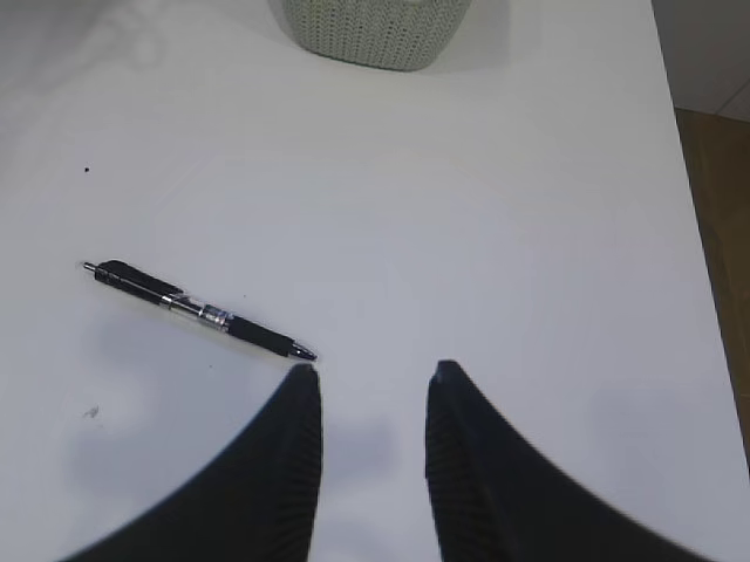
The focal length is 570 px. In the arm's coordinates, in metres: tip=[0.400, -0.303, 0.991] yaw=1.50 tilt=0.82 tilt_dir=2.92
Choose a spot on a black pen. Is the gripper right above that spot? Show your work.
Black pen: pixel (199, 310)
Spot straight below the gripper: (303, 448)
Offset right in the picture: about -0.063 m
Offset up in the picture: about 0.077 m
Picture right, in the arm's axes = (cos(yaw), sin(yaw)) = (cos(1.50), sin(1.50)) = (0.071, 0.997)
Picture up, in the arm's axes = (-sin(yaw), cos(yaw)) = (-0.997, 0.071)
Move = offset right * picture right + offset up * picture up = -0.063 * (0.071, 0.997) + 0.077 * (-0.997, 0.071) = (-0.081, -0.057) m
New position = tip + move = (0.400, -0.303) + (-0.081, -0.057) = (0.319, -0.360) m
Length of the move = sqrt((-0.081)^2 + (-0.057)^2) = 0.099 m
Lined up (within 0.02 m)? 0.099 >= 0.02, so no
